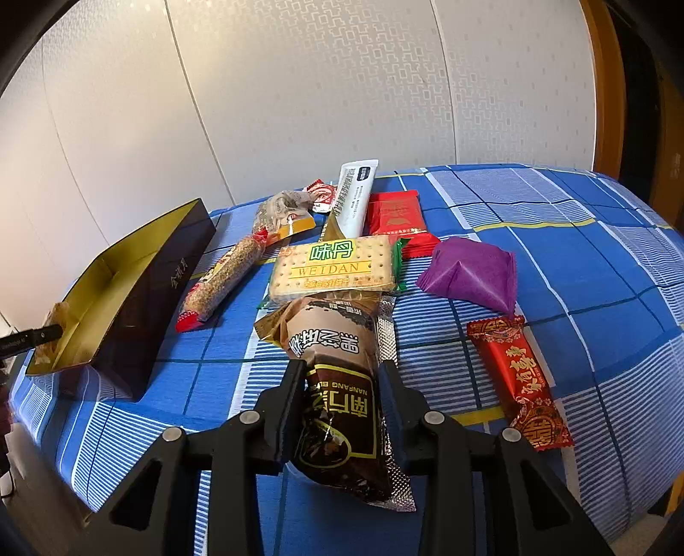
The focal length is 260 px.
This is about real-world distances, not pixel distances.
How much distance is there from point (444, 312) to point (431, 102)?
1.131ft

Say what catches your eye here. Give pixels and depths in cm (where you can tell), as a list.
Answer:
- sesame bar [222, 282]: 19.7 cm
- red packet [395, 218]: 21.3 cm
- long red candy [520, 381]: 9.2 cm
- white tube [355, 196]: 24.5 cm
- Weidan cracker pack [337, 267]: 17.3 cm
- pastry packet [57, 317]

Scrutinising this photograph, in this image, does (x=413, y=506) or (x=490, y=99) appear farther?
(x=490, y=99)

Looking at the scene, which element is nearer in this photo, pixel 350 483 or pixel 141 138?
pixel 350 483

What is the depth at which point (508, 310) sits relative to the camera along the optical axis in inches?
4.97

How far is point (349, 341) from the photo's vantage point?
11.6 centimetres

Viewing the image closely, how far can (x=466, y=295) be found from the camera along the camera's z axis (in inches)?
5.70

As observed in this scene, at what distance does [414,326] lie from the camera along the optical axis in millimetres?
149

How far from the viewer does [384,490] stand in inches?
3.06

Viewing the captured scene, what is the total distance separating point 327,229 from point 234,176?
0.279m

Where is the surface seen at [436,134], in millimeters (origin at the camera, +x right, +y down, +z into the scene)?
(150, -254, 334)

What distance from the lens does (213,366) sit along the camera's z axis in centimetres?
16.0

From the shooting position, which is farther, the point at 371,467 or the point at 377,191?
the point at 377,191

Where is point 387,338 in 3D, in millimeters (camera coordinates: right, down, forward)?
(25, 21, 134)

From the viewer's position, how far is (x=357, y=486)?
7.8 cm

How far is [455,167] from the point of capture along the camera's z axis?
0.315m

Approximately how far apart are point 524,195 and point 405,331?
0.789 feet

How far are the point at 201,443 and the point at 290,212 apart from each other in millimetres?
216
